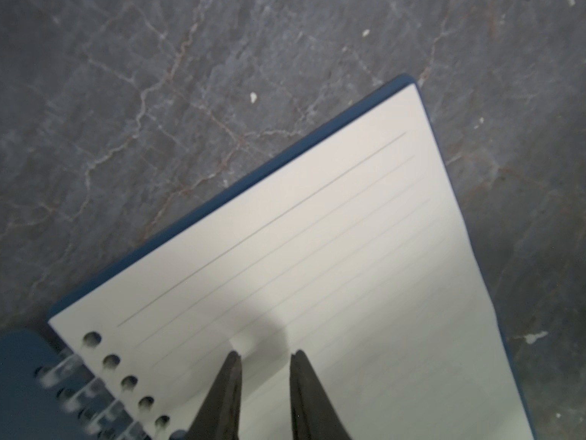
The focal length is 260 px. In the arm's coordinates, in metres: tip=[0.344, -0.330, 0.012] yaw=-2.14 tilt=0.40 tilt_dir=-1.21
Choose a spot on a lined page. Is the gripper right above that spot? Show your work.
Lined page: pixel (332, 266)
Where the gripper would land: (264, 350)
Gap right in the picture ≈ 0.027 m
Gap up in the picture ≈ 0.030 m
Picture right, in the arm's axes = (cos(yaw), sin(yaw)) = (cos(-2.14), sin(-2.14)) = (-0.539, -0.842)
Picture up, in the arm's axes = (-sin(yaw), cos(yaw)) = (0.842, -0.539)
Move = gap right × picture right + gap up × picture up = 0.027 × (-0.539, -0.842) + 0.030 × (0.842, -0.539) = (0.011, -0.039) m
Goal = tip + move = (0.344, -0.330) + (0.011, -0.039) = (0.355, -0.369) m
Distance to move = √(0.011² + (-0.039)²) = 0.041 m
Lined up (within 0.02 m)? 0.041 ≥ 0.02, so no
